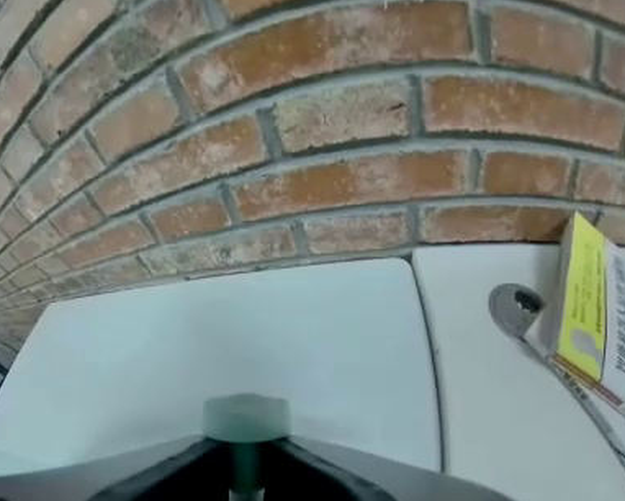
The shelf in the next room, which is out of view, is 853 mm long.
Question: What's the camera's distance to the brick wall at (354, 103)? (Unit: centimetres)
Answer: 20.1 centimeters

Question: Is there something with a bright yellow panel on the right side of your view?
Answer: Yes, there is an item with a bright yellow panel on the right.

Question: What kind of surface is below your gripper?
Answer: White tabletops

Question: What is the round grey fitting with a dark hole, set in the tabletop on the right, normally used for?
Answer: It looks like a desk grommet, which is normally used to pass cables through a tabletop.

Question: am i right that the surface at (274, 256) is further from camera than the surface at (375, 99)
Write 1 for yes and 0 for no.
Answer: 1

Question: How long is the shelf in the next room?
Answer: The shelf in the next room is 853 mm long.

